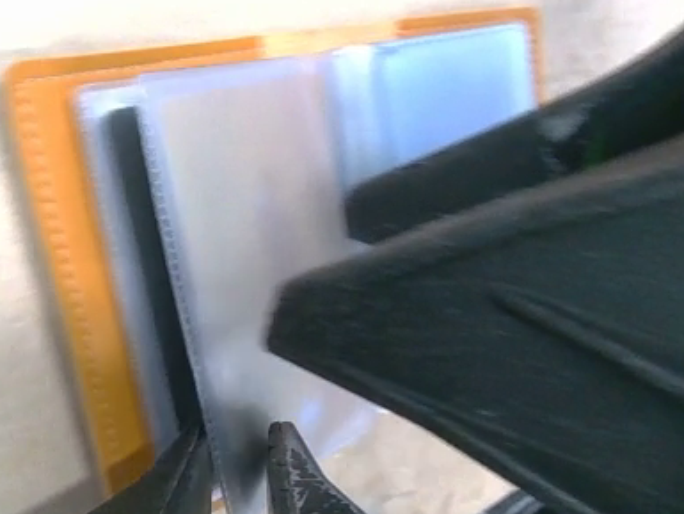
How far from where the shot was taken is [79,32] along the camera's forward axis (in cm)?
13.2

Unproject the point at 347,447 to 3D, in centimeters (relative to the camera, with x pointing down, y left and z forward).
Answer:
(5.3, -0.1, 18.9)

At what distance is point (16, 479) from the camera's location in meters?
0.129

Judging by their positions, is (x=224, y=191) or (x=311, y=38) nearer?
(x=224, y=191)

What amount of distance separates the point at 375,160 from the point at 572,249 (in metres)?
0.088

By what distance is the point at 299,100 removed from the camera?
0.157m

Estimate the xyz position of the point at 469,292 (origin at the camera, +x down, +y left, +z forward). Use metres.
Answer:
(0.005, -0.017, 0.098)

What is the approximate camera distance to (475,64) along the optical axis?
19.4cm

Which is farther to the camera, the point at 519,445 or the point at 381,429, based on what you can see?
the point at 381,429

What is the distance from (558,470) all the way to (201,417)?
77mm

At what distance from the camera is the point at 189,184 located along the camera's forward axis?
0.447ft

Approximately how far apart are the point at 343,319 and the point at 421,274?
14mm

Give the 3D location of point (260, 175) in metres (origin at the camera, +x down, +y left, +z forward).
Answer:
(-0.017, 0.018, 0.149)

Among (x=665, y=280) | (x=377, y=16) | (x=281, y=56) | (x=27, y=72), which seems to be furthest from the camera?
(x=377, y=16)

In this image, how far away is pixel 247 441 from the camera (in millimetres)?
150

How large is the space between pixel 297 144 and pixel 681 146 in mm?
85

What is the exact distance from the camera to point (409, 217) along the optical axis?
169 mm

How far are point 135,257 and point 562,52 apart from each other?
16.5 centimetres

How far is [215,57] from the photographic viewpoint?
5.87 inches

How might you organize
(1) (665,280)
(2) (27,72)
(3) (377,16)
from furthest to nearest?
(3) (377,16)
(2) (27,72)
(1) (665,280)

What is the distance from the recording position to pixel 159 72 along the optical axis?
0.137 meters

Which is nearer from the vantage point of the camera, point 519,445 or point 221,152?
point 519,445

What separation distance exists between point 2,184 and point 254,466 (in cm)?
8.0
